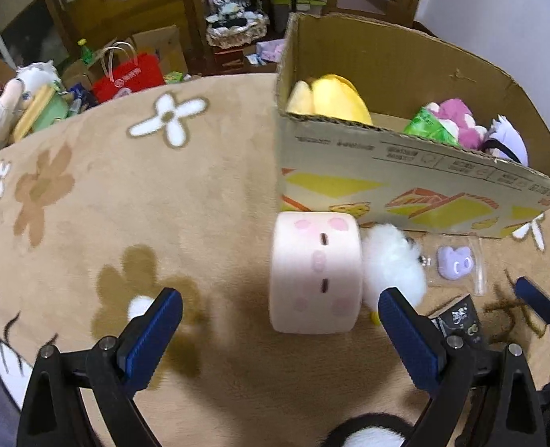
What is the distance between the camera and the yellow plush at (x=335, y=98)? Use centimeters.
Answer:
14
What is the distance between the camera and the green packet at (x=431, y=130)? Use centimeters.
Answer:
14
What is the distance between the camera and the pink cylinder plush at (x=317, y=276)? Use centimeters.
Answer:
13
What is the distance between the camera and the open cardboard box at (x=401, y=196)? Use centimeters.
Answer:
14
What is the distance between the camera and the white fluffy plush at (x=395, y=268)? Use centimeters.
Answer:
13
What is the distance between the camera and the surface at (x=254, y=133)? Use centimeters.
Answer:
23
